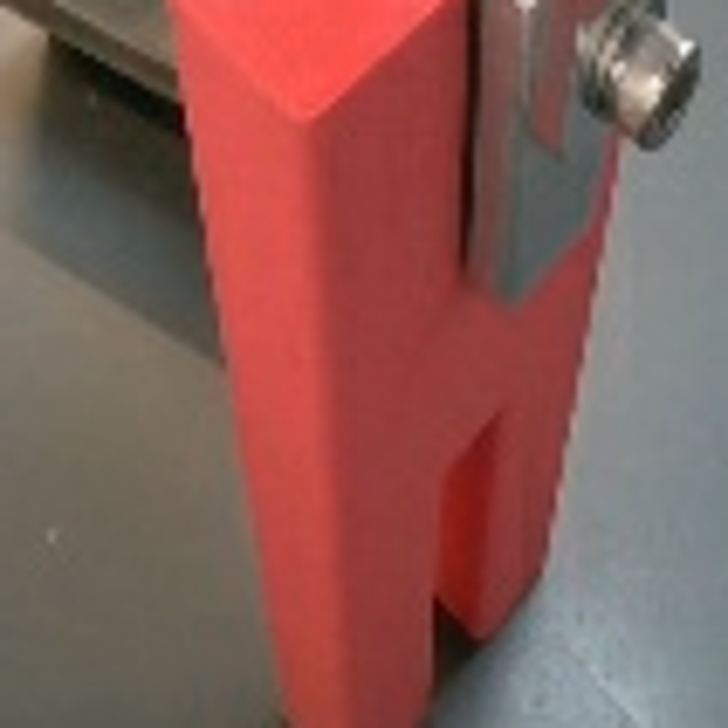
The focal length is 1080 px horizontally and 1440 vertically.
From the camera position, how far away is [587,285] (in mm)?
185

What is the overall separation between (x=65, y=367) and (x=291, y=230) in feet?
0.528

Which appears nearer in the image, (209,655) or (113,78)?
(209,655)

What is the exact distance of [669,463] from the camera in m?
0.261

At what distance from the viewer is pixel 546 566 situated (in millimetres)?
249

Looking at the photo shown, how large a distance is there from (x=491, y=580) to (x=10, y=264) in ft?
0.475

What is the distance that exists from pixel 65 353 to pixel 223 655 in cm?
7.5

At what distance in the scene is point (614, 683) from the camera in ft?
0.779

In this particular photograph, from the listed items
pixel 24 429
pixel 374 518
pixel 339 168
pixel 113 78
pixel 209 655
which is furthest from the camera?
pixel 113 78

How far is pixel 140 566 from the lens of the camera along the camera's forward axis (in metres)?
0.249

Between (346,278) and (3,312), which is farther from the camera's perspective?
(3,312)

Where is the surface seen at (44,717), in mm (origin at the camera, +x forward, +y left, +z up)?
(234, 69, -58)

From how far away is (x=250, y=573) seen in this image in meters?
0.248

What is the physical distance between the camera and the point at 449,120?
5.19 inches

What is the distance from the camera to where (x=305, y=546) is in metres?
0.173

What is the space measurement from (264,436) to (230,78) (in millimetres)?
54

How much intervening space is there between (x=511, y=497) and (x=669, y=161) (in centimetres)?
12.4

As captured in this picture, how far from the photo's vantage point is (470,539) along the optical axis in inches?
8.69

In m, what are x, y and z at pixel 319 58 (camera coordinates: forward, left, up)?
(0.117, 0.005, 0.025)

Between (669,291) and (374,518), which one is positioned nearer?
(374,518)

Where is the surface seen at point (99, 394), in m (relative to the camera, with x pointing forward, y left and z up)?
(0.269, 0.066, -0.006)

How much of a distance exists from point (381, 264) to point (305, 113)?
26 millimetres

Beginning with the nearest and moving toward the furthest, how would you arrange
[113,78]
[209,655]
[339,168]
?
[339,168] < [209,655] < [113,78]
